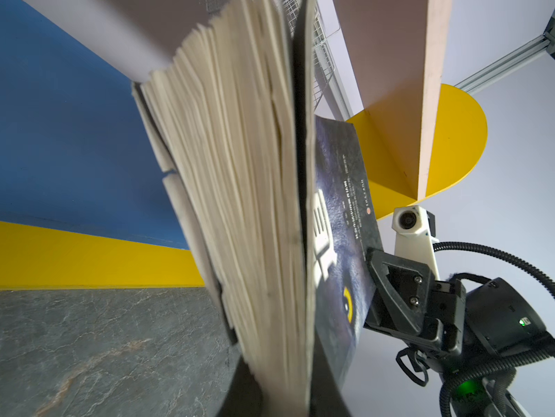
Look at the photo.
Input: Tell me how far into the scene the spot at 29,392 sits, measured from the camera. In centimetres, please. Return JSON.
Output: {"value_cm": 21.6}
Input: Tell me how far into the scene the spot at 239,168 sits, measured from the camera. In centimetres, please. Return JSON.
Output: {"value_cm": 6.5}
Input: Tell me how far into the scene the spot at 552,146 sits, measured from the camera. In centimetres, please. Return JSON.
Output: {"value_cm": 63.0}
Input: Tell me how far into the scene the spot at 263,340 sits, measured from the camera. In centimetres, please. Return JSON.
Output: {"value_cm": 6.7}
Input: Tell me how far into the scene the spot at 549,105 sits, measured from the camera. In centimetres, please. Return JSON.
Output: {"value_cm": 65.0}
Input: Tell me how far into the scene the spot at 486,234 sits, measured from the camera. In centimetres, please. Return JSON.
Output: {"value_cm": 64.7}
